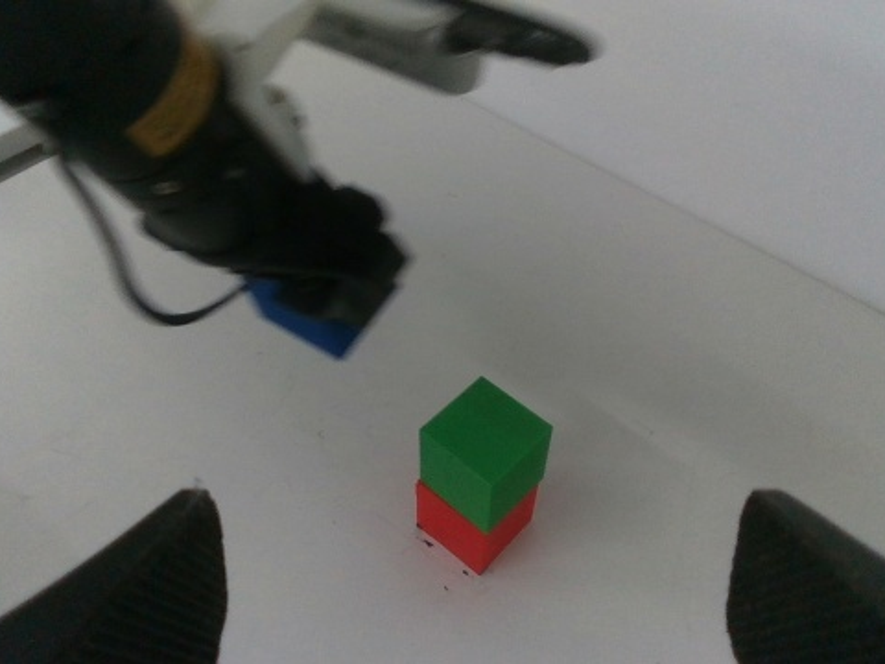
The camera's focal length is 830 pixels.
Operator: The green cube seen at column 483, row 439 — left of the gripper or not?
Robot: nope
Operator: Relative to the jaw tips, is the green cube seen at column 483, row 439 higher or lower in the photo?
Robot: higher
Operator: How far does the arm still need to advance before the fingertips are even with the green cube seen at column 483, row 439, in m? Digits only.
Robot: 0.275
